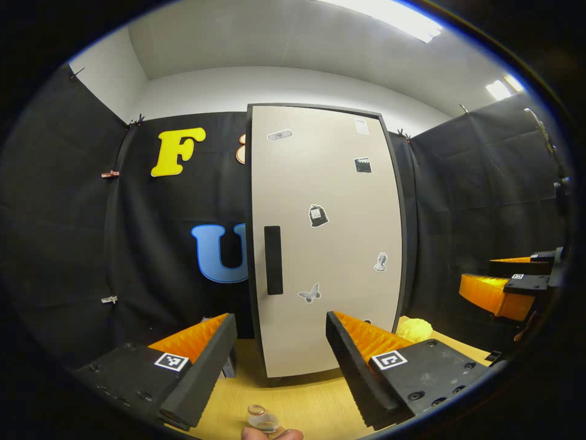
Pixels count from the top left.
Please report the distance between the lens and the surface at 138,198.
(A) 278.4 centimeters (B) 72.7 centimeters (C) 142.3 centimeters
B
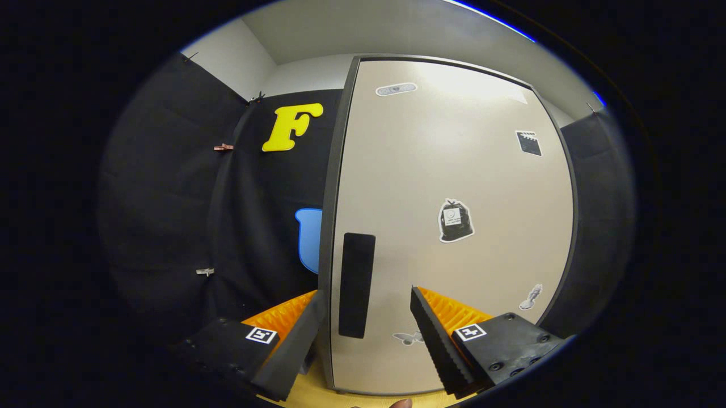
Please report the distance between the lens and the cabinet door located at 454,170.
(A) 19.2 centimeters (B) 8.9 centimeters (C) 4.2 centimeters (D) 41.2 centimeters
A
